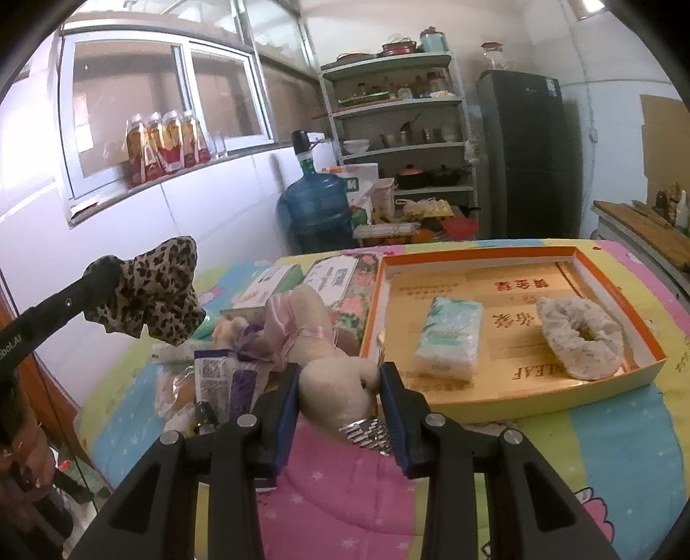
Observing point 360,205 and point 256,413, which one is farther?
point 360,205

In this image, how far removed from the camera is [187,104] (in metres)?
0.582

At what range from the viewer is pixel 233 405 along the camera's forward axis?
17.3 centimetres

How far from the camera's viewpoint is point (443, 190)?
1.769m

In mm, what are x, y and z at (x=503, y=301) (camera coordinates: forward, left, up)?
(260, -182, 0)

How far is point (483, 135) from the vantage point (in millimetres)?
1608

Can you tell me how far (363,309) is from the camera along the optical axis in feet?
0.785

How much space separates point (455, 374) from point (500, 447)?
13.7 cm

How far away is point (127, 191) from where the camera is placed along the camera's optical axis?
15.34 inches

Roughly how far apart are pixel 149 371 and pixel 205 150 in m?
0.617

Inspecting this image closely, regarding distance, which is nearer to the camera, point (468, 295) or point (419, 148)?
point (468, 295)

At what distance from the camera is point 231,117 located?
0.845 m

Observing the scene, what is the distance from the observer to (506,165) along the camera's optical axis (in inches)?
52.82

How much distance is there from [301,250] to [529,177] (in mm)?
1594

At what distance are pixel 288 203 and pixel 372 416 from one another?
41.02 inches

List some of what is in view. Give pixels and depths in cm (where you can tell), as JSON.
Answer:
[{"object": "fluffy white scrunchie", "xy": [578, 336]}, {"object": "orange-rimmed tray", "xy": [621, 301]}, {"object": "pink dress", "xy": [282, 322], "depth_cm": 13.5}, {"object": "tissue pack", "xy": [451, 340], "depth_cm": 20.0}]

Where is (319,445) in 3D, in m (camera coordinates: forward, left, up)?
(0.181, 0.017, -0.111)
